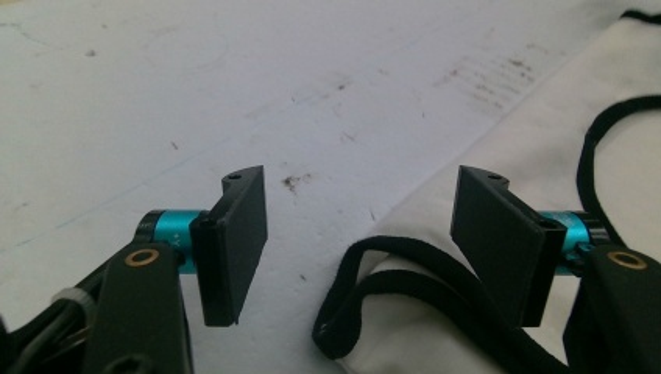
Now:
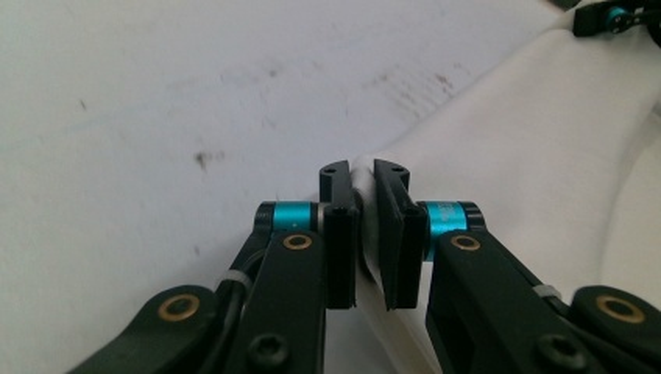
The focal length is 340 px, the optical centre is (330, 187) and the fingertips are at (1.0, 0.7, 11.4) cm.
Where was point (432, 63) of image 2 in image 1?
[502, 48]
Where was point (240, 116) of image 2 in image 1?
[318, 134]
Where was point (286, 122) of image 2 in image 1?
[364, 134]
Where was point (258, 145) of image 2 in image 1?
[341, 161]
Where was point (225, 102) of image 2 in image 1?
[301, 122]
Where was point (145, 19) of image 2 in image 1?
[214, 56]
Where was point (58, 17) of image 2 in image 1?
[141, 69]
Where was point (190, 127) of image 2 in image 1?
[273, 152]
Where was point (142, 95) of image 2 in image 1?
[224, 128]
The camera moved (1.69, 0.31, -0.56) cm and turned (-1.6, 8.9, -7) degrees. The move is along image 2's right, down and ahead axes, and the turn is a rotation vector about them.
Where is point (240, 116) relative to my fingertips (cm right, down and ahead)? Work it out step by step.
In image 1: (318, 134)
Lens distortion: small
Without the rotation = (318, 134) rotated by (1.6, -8.9, 7) degrees = (272, 119)
Disparity in x = 272 - 240 = 32 px
Pixels from centre = 272 - 330 = -58 px
Depth = (focal length · move right - pixels from centre · move ahead) / disparity = (340 · 1.69 - (-58) · (-0.56)) / 32 = (574.6 - 32.48) / 32 = 542.12 / 32 = 16.9 cm
Right of the camera = (x - centre x) · depth / focal length = (240 - 330) · 16.9 / 340 = -4.5 cm
Down from the camera = (y - centre y) · depth / focal length = (116 - 187) · 16.9 / 340 = -3.5 cm
From the fingertips = (right, down, depth) - fingertips = (-4.5, -3.5, 16.9) - (1.0, 0.7, 11.4) = (-5.5, -4.2, 5.5) cm
Between the fingers? no
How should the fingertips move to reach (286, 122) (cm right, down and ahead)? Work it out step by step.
In image 1: (364, 134)
Lens distortion: small
Without the rotation = (364, 134) rotated by (1.6, -8.9, 7) degrees = (318, 126)
Disparity in x = 318 - 286 = 32 px
Pixels from centre = 318 - 330 = -12 px
Depth = (focal length · move right - pixels from centre · move ahead) / disparity = (340 · 1.69 - (-12) · (-0.56)) / 32 = (574.6 - 6.72) / 32 = 567.88 / 32 = 17.7 cm
Right of the camera = (x - centre x) · depth / focal length = (286 - 330) · 17.7 / 340 = -2.3 cm
Down from the camera = (y - centre y) · depth / focal length = (122 - 187) · 17.7 / 340 = -3.4 cm
From the fingertips = (right, down, depth) - fingertips = (-2.3, -3.4, 17.7) - (1.0, 0.7, 11.4) = (-3.3, -4.1, 6.3) cm
Between the fingers? no
